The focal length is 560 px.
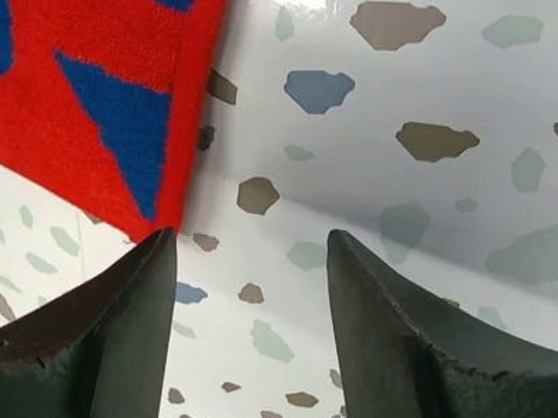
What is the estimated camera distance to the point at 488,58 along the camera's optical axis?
123 millimetres

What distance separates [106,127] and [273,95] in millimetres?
60

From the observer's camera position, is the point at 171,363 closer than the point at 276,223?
No

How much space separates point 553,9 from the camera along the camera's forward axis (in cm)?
11.3

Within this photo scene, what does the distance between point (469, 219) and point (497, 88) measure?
0.120 ft

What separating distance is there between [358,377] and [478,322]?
0.101 feet

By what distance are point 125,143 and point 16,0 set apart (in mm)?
54

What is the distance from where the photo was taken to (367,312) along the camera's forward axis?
9.9 centimetres

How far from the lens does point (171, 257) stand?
0.14m

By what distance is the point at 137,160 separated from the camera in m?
0.18

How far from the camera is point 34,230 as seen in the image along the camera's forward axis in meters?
0.23

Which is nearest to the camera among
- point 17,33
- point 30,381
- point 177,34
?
point 30,381

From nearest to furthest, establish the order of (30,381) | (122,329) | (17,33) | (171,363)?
(30,381)
(122,329)
(17,33)
(171,363)

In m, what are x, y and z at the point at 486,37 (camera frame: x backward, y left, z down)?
(-0.121, -0.045, -0.038)

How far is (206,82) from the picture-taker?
15.4cm

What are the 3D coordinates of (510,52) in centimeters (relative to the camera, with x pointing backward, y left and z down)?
(-12.1, -5.0, -3.4)

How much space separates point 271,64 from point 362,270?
0.206 ft

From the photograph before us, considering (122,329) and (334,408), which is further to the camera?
(334,408)

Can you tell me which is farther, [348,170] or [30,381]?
[348,170]

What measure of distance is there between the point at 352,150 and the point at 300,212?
0.093 feet

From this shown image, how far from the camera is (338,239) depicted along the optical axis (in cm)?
13.8

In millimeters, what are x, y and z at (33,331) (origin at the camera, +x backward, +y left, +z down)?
(-80, 36, 18)

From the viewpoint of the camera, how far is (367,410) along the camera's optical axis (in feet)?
0.33
